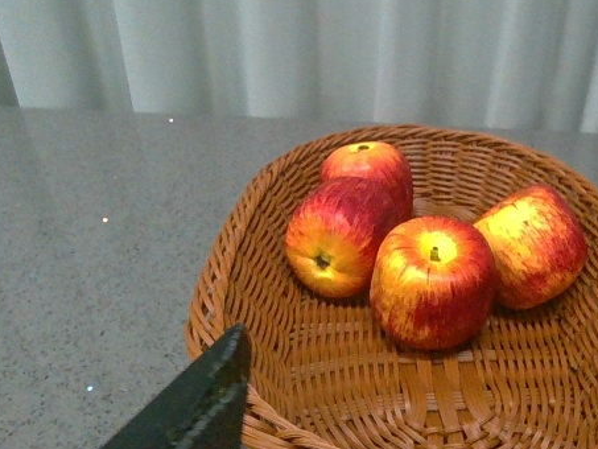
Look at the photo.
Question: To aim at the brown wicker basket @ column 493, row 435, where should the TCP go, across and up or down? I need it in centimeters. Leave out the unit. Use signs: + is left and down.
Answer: (-4.8, 14.1)

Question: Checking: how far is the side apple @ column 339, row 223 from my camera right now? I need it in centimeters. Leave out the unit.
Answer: 29.7

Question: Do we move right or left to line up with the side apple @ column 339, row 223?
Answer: left

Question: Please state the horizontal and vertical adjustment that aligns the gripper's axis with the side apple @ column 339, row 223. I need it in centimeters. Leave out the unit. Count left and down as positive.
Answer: (2.7, 8.0)

